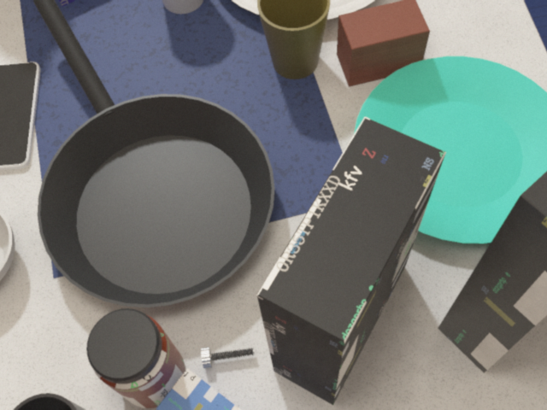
> What distance separates the box at pixel [544, 245] from the camera?
It's about 41 centimeters away.
> What distance separates the cup at pixel [294, 43] from the camera?
It's about 71 centimeters away.
> What distance separates the surface at [186, 309] from the camera?
It's about 67 centimeters away.
> What distance separates the block at pixel [380, 40] from the camera?
It's about 71 centimeters away.
